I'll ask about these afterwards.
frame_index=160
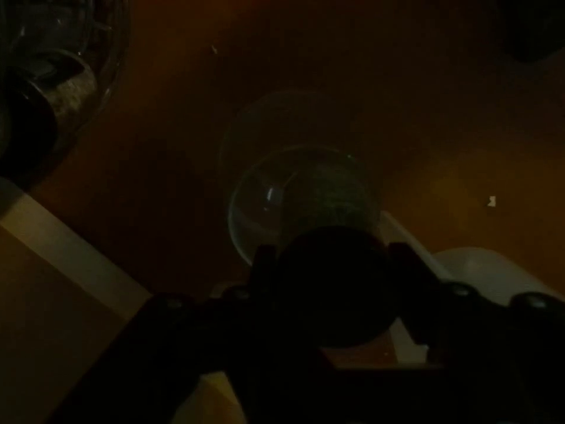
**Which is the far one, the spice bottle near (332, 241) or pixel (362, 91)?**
Pixel (362, 91)

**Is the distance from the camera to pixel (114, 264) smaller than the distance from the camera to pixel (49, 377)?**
Nope

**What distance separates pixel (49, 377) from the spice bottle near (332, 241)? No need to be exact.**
7 in

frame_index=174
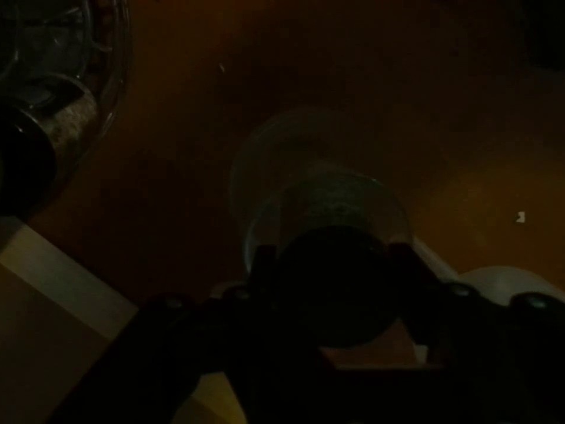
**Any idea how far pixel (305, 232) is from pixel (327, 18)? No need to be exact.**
6 in

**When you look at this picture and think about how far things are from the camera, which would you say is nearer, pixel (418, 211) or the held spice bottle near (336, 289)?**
The held spice bottle near (336, 289)

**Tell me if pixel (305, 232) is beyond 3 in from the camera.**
Yep

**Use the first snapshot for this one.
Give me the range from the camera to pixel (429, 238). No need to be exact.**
13 in

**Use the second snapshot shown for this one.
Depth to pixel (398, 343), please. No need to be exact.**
13 in

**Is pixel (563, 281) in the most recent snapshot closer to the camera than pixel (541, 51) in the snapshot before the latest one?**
Nope

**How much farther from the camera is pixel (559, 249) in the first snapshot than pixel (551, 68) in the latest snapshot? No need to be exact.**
4 in

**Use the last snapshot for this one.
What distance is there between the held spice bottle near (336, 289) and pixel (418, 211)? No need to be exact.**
7 in

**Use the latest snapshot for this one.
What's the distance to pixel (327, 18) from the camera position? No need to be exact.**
10 in

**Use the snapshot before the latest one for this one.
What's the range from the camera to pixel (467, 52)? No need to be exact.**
11 in

